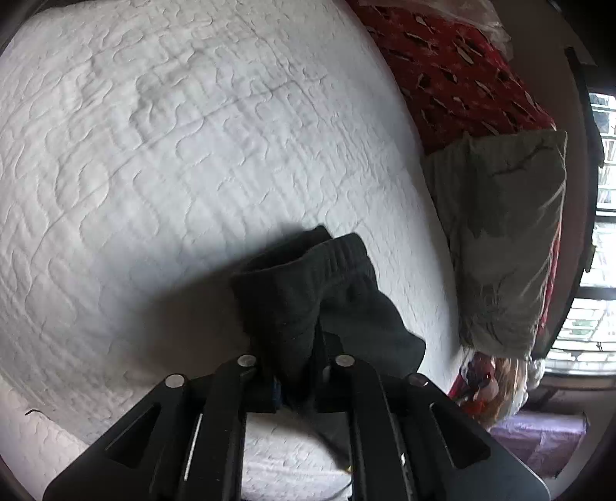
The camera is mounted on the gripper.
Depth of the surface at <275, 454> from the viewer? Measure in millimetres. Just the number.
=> 167
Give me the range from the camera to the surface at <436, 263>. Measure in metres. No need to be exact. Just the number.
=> 0.35
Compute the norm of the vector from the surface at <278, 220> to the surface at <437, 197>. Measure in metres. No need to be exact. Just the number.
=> 0.32
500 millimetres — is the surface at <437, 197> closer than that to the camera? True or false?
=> True
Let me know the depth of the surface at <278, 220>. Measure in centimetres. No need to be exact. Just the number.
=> 15
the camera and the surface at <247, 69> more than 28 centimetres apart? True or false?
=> False
